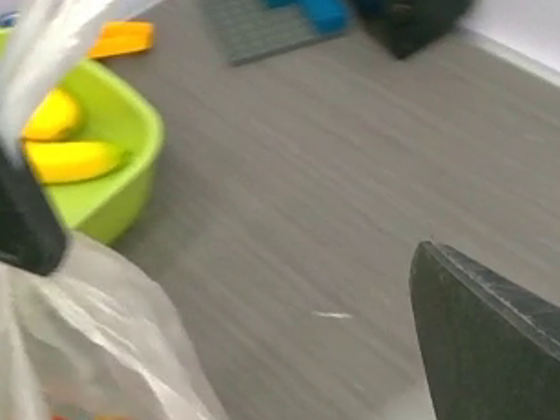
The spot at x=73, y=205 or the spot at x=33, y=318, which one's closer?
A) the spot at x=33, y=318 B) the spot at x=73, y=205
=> A)
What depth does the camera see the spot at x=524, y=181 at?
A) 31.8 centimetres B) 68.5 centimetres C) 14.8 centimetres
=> B)
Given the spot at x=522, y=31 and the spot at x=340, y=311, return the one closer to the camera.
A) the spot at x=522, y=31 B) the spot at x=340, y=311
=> B)
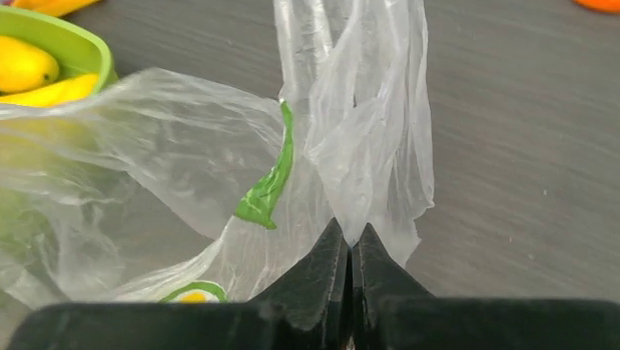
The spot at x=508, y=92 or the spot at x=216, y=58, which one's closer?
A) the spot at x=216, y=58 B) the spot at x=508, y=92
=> B)
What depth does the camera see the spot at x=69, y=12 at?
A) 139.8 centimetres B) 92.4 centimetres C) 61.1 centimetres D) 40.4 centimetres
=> C)
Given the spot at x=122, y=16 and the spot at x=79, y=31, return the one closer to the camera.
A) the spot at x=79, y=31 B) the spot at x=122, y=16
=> A)
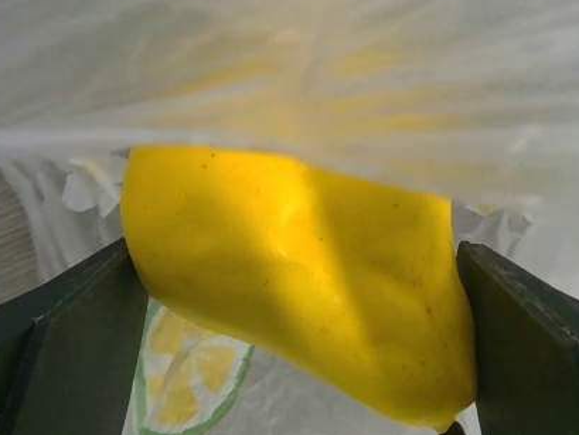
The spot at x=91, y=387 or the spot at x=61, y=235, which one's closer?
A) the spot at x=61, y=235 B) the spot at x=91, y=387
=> B)
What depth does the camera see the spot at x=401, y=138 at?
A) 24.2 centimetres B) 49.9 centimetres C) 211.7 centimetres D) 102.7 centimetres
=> A)
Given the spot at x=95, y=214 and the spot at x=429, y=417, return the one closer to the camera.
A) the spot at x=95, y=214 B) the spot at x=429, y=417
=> B)
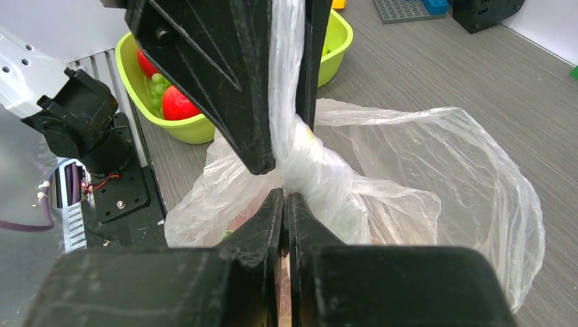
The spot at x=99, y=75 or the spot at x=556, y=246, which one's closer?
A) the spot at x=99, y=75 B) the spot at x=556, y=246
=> B)
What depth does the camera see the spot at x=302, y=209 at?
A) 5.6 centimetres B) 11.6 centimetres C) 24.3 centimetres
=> B)
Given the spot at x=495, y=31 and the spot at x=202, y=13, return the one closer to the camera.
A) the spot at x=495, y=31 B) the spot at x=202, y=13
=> B)
